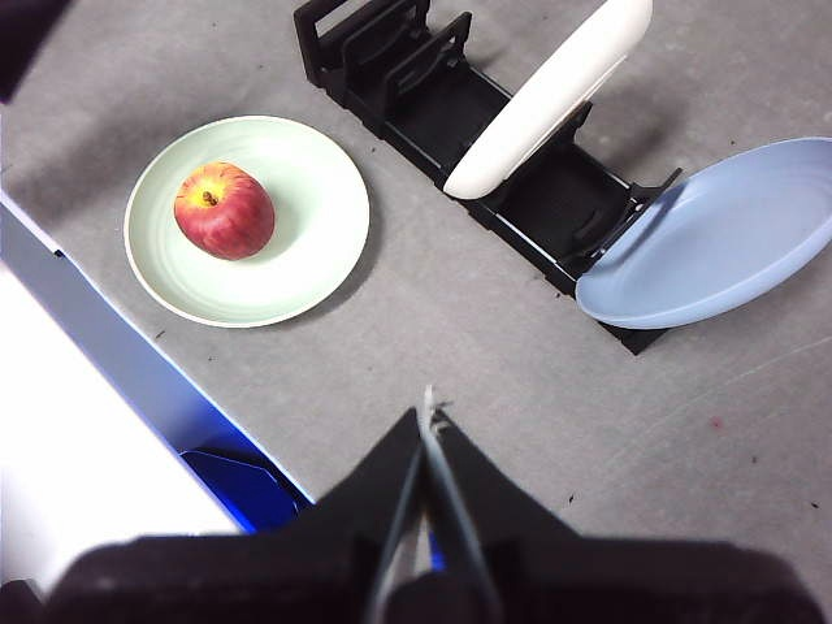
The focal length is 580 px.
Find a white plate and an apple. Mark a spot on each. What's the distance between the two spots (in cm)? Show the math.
White plate: at (546, 98), depth ≈ 35.1 cm
Apple: at (224, 212), depth ≈ 44.2 cm
Gap across the image ≈ 23.0 cm
Depth gap = 44.2 - 35.1 = 9.1 cm
Total distance = sqrt(gap across the image^2 + depth gap^2) = sqrt(23.0^2 + 9.1^2) = 24.7 cm
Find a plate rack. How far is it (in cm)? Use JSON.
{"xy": [429, 109], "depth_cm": 55.6}
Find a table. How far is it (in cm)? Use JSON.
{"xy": [429, 326], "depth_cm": 48.8}
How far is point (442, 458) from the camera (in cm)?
10.3
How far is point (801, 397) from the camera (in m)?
0.477
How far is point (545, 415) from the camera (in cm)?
46.5
